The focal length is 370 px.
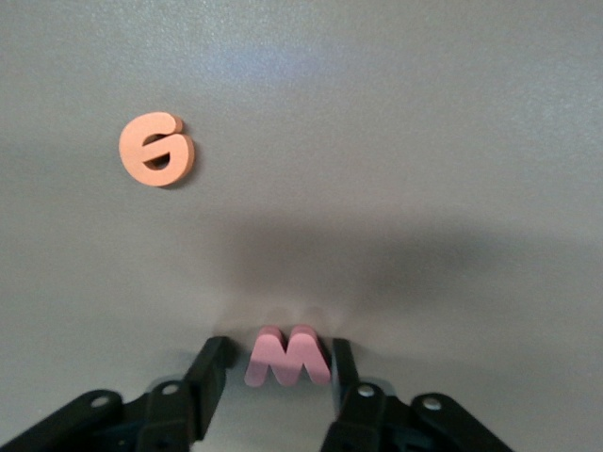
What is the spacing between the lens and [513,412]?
0.159 m

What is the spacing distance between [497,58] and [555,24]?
0.021 meters

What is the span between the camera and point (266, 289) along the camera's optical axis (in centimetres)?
15.0

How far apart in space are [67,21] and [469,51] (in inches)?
5.66

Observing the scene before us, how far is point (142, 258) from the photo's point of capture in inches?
5.84

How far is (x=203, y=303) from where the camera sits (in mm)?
152

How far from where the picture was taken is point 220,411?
163 millimetres

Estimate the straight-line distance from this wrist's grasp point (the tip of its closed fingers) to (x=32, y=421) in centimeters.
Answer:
11.8

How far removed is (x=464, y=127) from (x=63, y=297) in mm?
175

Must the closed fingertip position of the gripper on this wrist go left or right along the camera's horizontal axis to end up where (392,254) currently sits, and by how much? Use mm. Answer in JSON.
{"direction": "right", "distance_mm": 46}

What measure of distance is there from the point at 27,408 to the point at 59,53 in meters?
0.155

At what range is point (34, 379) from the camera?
162mm

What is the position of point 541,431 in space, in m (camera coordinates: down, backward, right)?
(0.091, -0.160, 0.105)

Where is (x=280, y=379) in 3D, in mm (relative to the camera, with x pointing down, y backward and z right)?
(63, -150, -10)

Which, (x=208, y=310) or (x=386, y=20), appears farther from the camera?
(x=208, y=310)

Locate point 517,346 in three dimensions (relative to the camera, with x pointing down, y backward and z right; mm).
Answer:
(50, -152, 90)

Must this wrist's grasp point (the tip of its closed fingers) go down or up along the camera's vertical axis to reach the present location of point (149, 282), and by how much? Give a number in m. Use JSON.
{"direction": "up", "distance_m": 0.037}

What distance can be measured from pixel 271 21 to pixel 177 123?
0.162 feet

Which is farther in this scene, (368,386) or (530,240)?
(530,240)

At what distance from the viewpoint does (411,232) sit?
0.143 metres

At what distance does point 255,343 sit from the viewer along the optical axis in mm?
148

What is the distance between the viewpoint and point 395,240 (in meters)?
0.144

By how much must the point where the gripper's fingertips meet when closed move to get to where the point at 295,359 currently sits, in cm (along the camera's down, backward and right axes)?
(-0.6, 1.5, 0.7)

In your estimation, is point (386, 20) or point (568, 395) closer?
point (386, 20)

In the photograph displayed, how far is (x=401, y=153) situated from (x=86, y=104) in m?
0.120
